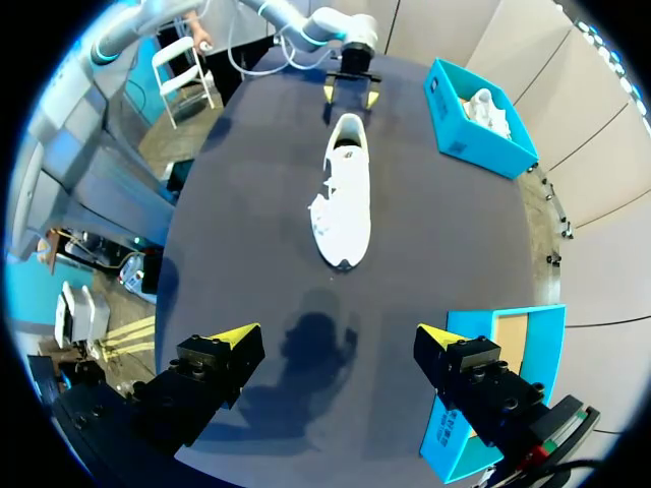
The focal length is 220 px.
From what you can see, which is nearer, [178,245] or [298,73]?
[178,245]

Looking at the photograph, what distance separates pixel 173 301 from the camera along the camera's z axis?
0.352 m

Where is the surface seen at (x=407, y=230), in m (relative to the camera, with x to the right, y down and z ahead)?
(0.140, -0.042, 0.430)

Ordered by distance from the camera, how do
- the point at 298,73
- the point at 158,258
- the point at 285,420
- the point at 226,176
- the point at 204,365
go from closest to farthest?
the point at 204,365, the point at 285,420, the point at 226,176, the point at 298,73, the point at 158,258

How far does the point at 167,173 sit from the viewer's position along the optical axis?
2.834ft

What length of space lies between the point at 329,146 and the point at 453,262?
1.191 ft

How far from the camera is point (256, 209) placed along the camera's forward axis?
16.35 inches

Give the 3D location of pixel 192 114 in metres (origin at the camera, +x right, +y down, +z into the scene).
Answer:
(-1.435, -1.326, 1.401)

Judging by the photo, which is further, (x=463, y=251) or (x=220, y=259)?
(x=463, y=251)

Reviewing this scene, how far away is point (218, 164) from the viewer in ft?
1.429

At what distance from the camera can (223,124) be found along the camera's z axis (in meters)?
0.468

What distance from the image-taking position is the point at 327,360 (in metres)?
0.359

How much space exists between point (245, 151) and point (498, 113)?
0.772m

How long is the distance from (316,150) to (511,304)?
62.1cm

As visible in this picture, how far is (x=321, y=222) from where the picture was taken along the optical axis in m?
0.363

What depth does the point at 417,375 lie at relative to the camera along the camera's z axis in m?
0.361

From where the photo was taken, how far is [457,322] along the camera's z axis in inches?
13.91

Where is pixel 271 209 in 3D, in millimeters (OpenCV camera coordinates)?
(-141, -83, 418)

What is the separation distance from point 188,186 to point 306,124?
1.109ft

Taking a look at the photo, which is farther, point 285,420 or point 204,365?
point 285,420

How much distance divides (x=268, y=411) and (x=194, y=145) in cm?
186.8

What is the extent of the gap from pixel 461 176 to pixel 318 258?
427 millimetres

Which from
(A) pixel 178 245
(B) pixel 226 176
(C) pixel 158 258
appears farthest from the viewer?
(C) pixel 158 258
